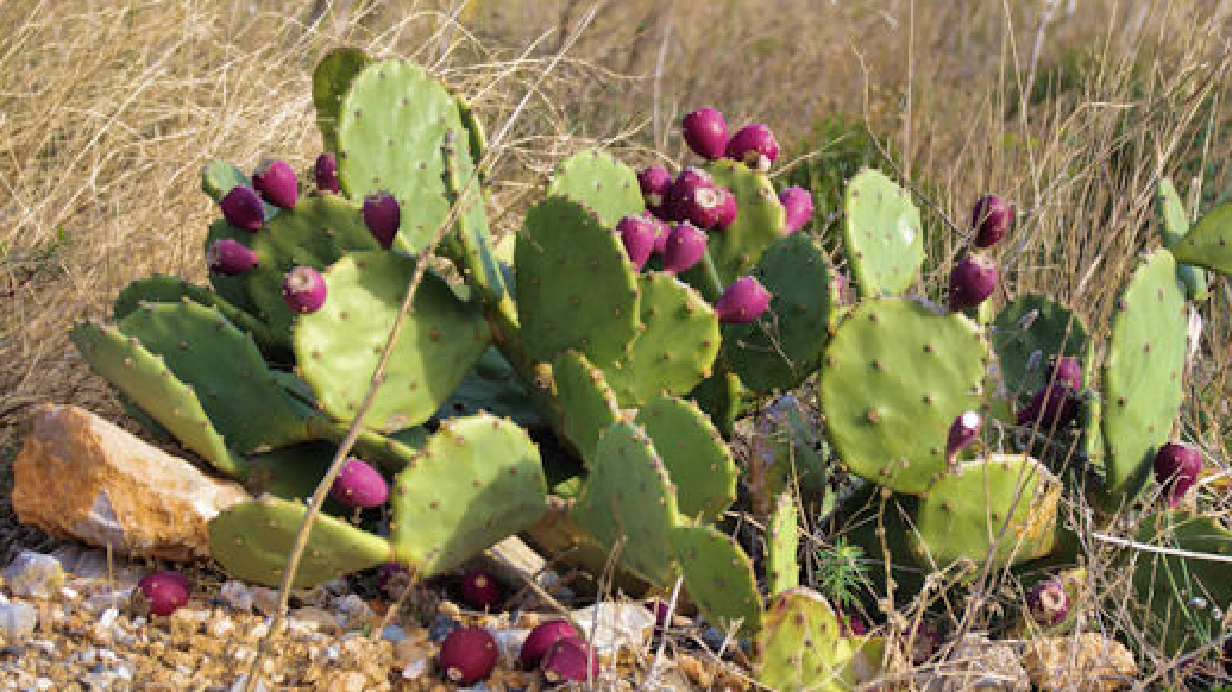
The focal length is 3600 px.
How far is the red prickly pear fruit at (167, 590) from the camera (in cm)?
224.8
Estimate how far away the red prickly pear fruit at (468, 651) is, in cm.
219.6
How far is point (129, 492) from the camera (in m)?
2.301
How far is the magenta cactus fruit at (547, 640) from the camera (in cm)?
220.8
